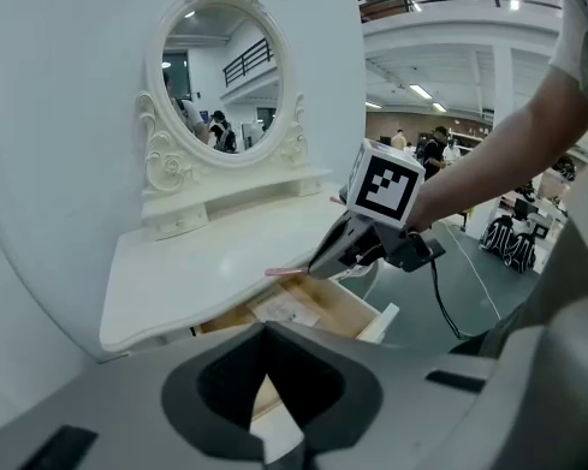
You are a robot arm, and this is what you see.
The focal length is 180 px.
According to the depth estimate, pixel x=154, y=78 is 32.2 cm from the camera.
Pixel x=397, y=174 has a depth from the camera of 16.7 cm.
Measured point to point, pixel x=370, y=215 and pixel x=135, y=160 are 63.7 cm apart.
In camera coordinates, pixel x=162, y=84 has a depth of 35.0 cm.
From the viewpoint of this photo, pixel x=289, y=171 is 75.7 cm away.
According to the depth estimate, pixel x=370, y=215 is 18.5 cm from the camera.
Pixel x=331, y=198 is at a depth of 71.1 cm.
